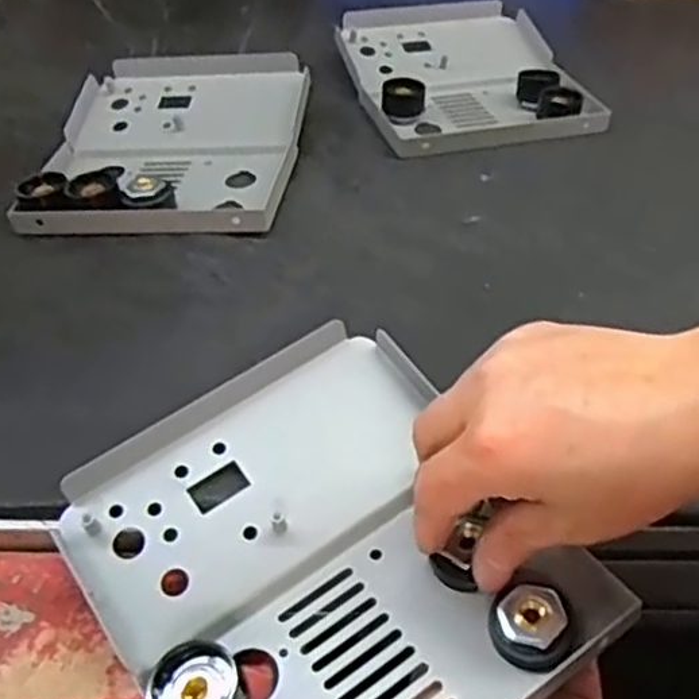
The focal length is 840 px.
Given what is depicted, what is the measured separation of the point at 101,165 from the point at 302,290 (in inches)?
8.25

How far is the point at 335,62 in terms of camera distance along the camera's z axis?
0.669 meters

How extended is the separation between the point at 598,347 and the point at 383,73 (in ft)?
1.396

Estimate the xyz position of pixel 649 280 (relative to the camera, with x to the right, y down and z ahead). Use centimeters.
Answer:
(16.5, -3.8, 45.9)

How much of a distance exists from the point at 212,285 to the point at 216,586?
0.178 metres

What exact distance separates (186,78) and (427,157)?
18.6 cm

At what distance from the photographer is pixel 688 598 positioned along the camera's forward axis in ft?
1.256

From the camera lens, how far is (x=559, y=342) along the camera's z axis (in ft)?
0.897

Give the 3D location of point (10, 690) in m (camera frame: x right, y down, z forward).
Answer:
(-0.122, 0.123, 0.306)

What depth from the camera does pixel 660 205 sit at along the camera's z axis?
522mm

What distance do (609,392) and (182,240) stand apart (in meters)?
0.295

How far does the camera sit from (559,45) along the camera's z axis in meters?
0.667

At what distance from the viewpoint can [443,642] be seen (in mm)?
300

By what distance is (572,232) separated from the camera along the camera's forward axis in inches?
19.59

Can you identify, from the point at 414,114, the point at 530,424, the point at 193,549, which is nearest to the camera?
the point at 530,424

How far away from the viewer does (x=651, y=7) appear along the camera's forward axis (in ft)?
2.575

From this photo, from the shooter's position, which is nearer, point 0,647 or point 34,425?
point 0,647

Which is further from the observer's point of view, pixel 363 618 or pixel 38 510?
pixel 38 510

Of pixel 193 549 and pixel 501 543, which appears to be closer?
pixel 501 543

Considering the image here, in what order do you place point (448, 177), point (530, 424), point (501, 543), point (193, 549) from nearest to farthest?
1. point (530, 424)
2. point (501, 543)
3. point (193, 549)
4. point (448, 177)

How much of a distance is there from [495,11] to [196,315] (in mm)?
418

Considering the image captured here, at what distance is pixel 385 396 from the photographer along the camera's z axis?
36.5cm

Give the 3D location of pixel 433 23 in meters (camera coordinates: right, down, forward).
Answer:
(0.068, -0.263, 0.681)
